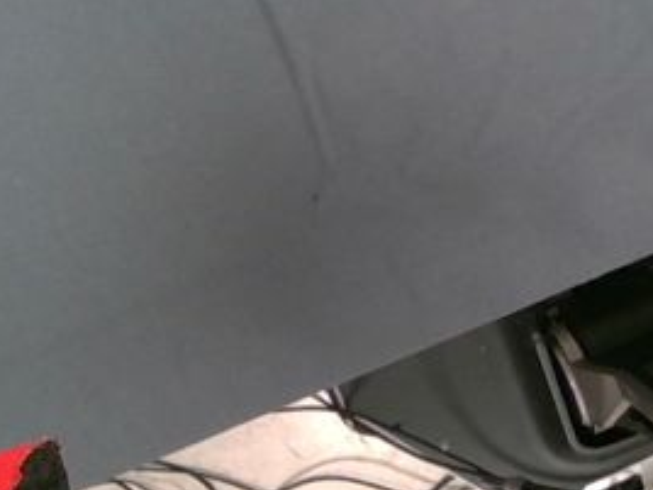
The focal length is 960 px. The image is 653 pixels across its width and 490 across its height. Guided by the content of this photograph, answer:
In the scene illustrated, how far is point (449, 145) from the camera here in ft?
0.986

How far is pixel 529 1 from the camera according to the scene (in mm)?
288

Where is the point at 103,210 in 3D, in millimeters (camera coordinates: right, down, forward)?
(-65, -10, 294)

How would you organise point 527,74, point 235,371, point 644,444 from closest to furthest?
point 527,74
point 235,371
point 644,444

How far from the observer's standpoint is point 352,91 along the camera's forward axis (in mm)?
291

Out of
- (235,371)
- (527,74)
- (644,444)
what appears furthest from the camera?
(644,444)

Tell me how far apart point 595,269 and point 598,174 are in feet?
0.114

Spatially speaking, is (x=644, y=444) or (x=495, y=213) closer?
(x=495, y=213)

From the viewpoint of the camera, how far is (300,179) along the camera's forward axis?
298 mm

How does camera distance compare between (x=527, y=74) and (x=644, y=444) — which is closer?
(x=527, y=74)

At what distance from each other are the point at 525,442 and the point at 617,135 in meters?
0.719

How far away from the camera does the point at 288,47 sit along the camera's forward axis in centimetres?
28.4

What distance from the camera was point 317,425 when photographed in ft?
4.384

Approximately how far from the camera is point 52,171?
288 mm

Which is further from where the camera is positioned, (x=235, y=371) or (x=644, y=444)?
(x=644, y=444)

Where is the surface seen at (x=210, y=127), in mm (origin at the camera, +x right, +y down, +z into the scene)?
(-33, -34, 289)

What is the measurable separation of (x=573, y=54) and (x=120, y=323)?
0.542ft

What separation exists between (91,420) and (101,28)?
12.4 centimetres

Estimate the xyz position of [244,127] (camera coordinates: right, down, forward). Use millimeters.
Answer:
(-23, -35, 291)

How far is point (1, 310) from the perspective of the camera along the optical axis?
0.301m

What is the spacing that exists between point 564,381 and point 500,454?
0.101 meters

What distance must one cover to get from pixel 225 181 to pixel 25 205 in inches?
2.26

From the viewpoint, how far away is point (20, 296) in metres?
0.300
